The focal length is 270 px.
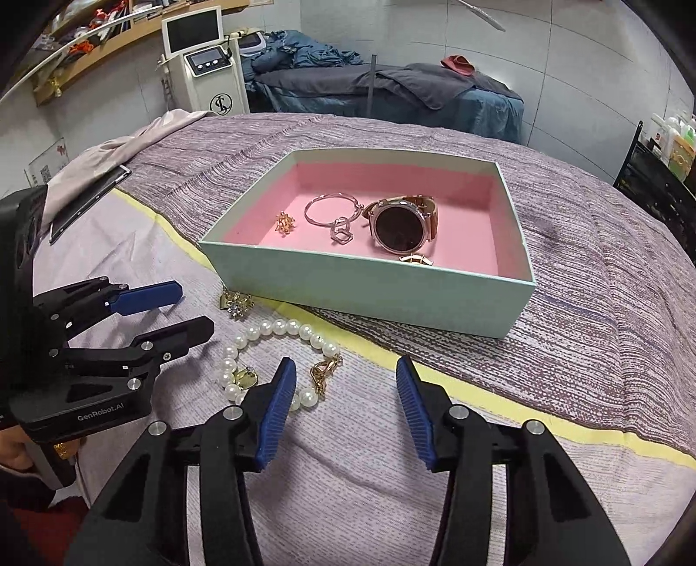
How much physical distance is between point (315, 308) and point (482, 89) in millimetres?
942

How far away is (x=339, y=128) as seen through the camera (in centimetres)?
38.7

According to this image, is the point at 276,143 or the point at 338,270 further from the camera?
the point at 276,143

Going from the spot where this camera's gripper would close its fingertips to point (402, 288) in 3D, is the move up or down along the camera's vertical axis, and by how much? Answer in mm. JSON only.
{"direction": "up", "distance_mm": 39}

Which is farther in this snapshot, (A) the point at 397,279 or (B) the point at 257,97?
(B) the point at 257,97

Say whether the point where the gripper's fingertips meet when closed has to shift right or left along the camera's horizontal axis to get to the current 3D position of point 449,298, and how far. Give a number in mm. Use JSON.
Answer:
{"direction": "right", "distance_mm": 49}

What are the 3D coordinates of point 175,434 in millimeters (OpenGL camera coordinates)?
(-56, -46, -65)

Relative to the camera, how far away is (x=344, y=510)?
9.0 cm

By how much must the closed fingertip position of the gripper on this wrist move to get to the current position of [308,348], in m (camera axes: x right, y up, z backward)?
(-0.024, 0.005, -0.023)

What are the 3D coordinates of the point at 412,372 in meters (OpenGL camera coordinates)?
(0.026, -0.032, -0.103)

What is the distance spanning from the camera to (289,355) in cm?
14.9

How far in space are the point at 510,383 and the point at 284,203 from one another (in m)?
0.24

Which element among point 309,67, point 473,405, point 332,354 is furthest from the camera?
point 309,67

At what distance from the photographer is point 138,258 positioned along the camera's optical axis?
0.21 meters

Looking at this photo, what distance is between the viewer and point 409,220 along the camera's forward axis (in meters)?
0.17

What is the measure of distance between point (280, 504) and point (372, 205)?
0.702 feet

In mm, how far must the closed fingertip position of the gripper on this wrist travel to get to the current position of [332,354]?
18

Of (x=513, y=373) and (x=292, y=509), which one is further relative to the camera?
(x=513, y=373)

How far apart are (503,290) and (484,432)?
71 mm

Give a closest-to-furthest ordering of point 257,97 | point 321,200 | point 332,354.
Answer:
point 332,354, point 321,200, point 257,97

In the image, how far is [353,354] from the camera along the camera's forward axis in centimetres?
14.7

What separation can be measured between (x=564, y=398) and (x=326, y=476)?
13.6 cm

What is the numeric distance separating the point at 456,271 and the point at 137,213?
0.39m

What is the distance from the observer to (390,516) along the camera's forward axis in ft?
0.28

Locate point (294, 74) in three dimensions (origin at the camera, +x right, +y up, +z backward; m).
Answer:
(-0.300, 1.238, -1.109)

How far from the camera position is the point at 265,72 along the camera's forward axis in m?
1.29

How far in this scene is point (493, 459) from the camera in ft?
0.20
